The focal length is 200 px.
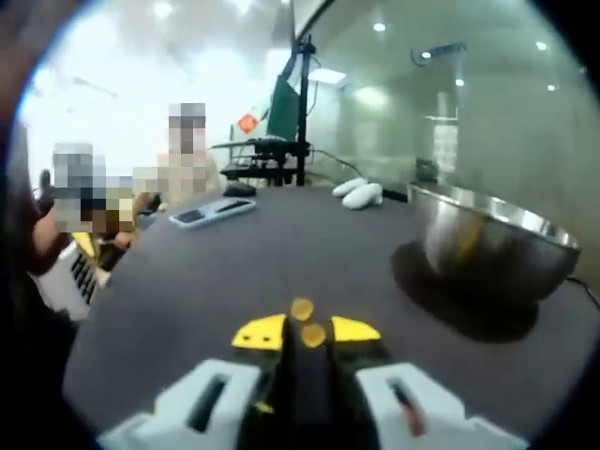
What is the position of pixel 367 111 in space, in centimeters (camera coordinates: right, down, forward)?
(27.2, -54.3, 77.9)

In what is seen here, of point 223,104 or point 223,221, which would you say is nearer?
point 223,221

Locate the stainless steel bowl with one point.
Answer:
(497, 254)

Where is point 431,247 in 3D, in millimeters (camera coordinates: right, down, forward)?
(92, 15, 127)

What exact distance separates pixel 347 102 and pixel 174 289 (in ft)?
3.648

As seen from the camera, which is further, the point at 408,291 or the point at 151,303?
the point at 408,291

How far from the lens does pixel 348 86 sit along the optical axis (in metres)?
0.863

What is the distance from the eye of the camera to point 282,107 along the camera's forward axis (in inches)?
26.37

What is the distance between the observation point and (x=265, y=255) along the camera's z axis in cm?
21.3

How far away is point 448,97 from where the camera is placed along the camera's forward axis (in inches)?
15.01

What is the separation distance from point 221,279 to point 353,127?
978 mm

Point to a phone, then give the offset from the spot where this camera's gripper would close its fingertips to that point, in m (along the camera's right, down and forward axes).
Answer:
(211,212), offset (-0.186, -0.082, 0.196)

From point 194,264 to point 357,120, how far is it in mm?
961

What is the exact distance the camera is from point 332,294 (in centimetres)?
15.6

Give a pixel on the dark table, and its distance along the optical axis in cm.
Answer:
[187, 280], 15.5 cm

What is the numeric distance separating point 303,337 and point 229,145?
76.7 cm

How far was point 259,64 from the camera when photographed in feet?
7.012

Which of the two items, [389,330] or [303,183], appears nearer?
[389,330]

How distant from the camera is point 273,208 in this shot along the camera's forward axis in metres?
0.389

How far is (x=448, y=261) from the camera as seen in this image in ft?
0.369
